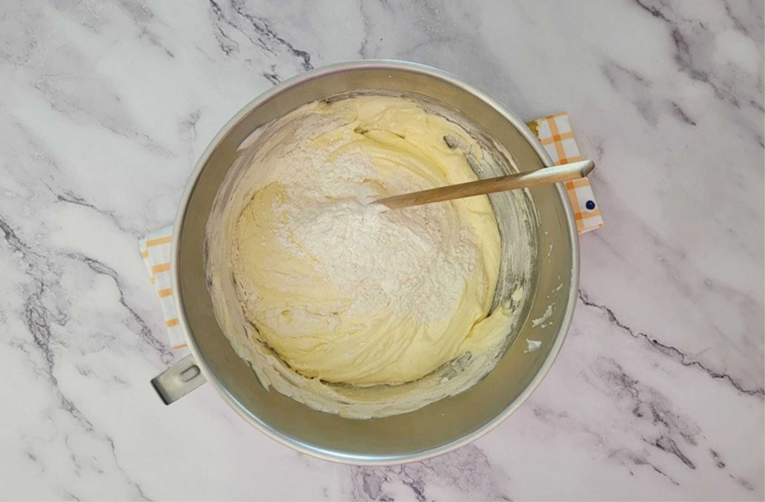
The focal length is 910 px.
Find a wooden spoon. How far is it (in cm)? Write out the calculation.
Position in the image: (492, 185)
Opposite edges: (375, 202), (593, 167)
Apparent size = sqrt((593 - 375)^2 + (202 - 167)^2) = 221 px
Physical size ≈ 11.8 cm
Depth = focal length * physical size / apparent size = 910 * 11.8 / 221 = 48.6 cm
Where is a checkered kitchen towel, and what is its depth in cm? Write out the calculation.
Position in the image: (540, 127)
Opposite edges: (154, 280), (578, 157)
Apparent size = sqrt((578 - 154)^2 + (280 - 157)^2) = 441 px
Physical size ≈ 31.4 cm
Depth = focal length * physical size / apparent size = 910 * 31.4 / 441 = 64.8 cm
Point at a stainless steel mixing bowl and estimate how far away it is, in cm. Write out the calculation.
Position in the image: (427, 418)
Opposite edges: (152, 382), (568, 204)
Apparent size = sqrt((568 - 152)^2 + (382 - 204)^2) = 452 px
Physical size ≈ 26.9 cm
Depth = focal length * physical size / apparent size = 910 * 26.9 / 452 = 54.2 cm
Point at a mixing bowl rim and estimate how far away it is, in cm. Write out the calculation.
Position in the image: (339, 454)
Opposite edges: (345, 63), (403, 461)
Apparent size = sqrt((403 - 345)^2 + (461 - 63)^2) = 402 px
Physical size ≈ 23.0 cm
Depth = focal length * physical size / apparent size = 910 * 23.0 / 402 = 52.1 cm
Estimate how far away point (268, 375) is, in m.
0.576
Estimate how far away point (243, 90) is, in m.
0.648
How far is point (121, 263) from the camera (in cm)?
65.4
